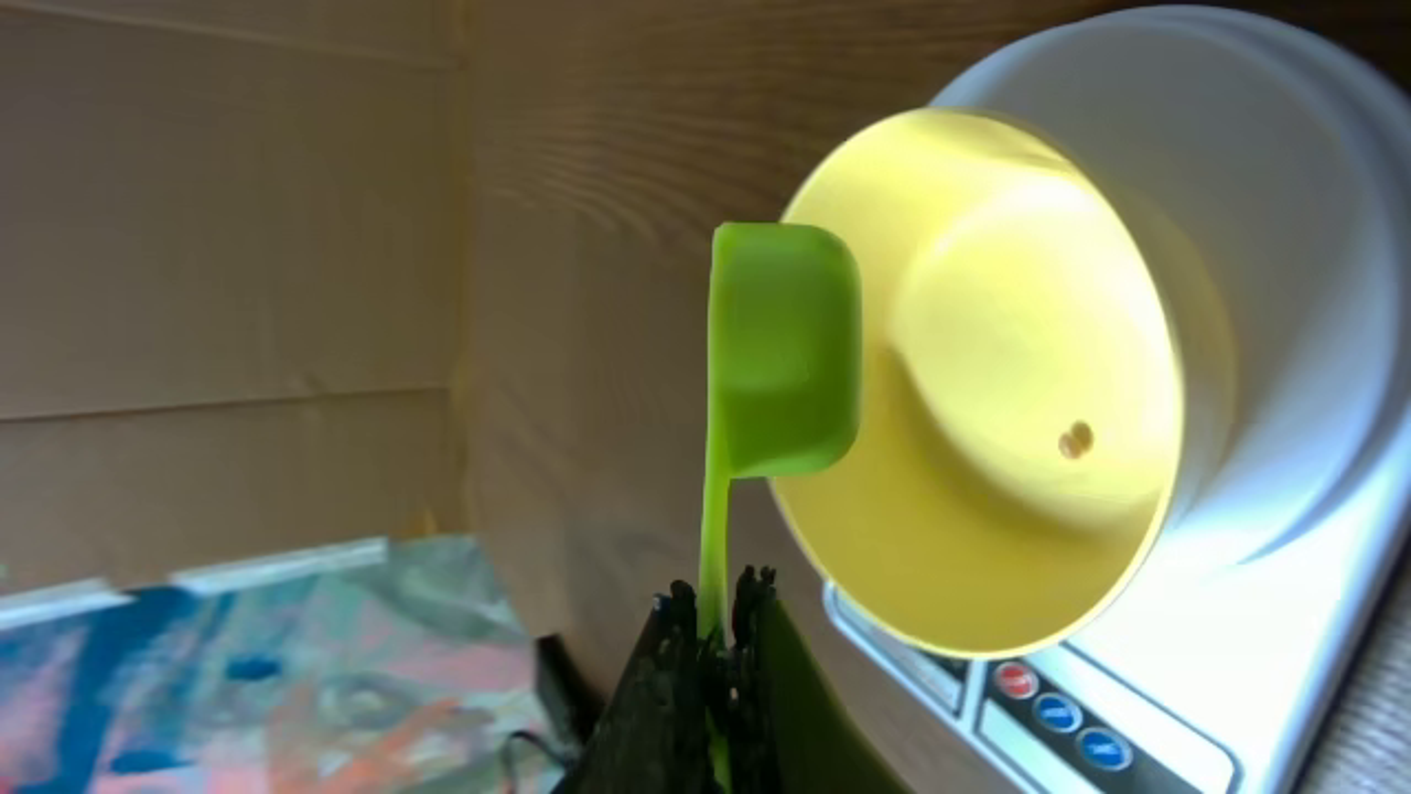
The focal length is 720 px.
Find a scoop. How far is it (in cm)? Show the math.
Location: (785, 305)
Edges: (708, 428), (856, 434)
Span in pixels = √((856 − 708)² + (434 − 428)²) = 148 px
Actual span ≈ 2.2 cm
Depth = focal length × actual span / span in pixels = 720 × 2.2 / 148 = 10.7 cm
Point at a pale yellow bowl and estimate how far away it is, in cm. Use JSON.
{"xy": [986, 510], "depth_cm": 18.9}
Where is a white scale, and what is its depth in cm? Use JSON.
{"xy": [1213, 111], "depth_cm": 14.2}
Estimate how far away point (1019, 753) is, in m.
0.22
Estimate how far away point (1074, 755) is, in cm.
20.1
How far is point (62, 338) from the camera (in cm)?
69.4
